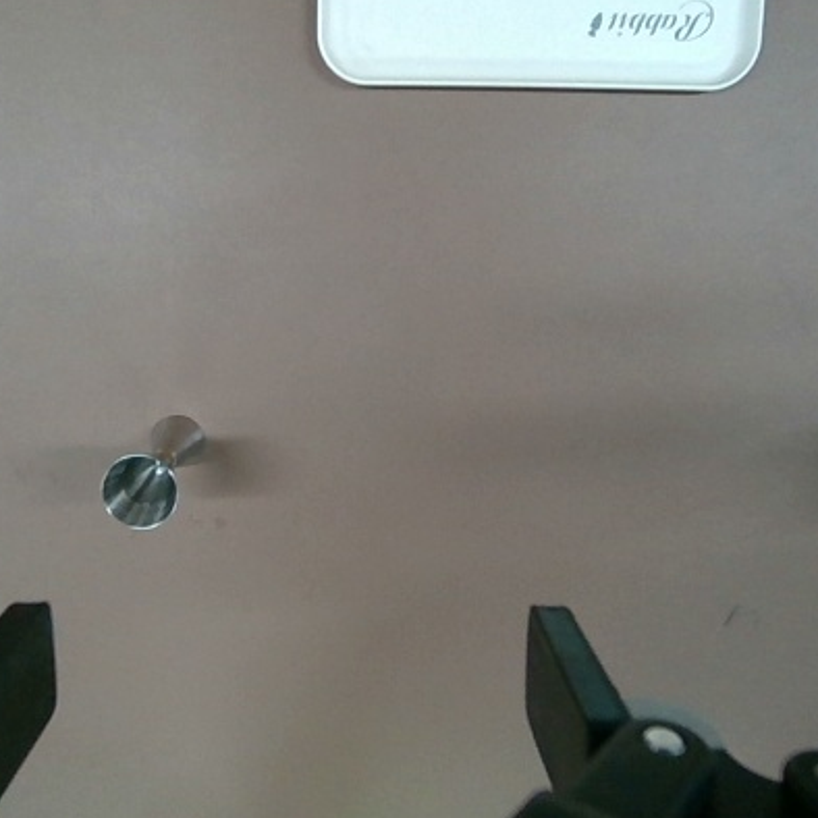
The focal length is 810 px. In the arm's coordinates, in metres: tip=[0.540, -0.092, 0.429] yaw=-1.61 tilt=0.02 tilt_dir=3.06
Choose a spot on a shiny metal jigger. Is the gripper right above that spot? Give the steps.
Shiny metal jigger: at (138, 484)
Spot straight below the gripper: (328, 373)
Offset right in the picture ≈ -0.118 m
Offset up in the picture ≈ -0.055 m
Picture right, in the arm's axes = (cos(yaw), sin(yaw)) = (cos(-1.61), sin(-1.61)) = (-0.039, -0.999)
Picture up, in the arm's axes = (-sin(yaw), cos(yaw)) = (0.999, -0.039)
Move = offset right × picture right + offset up × picture up = -0.118 × (-0.039, -0.999) + (-0.055) × (0.999, -0.039) = (-0.050, 0.120) m
Goal = tip + move = (0.540, -0.092) + (-0.050, 0.120) = (0.490, 0.028) m
Distance to move = √((-0.050)² + 0.120²) = 0.130 m
Lined up (within 0.02 m)? 0.130 ≥ 0.02, so no
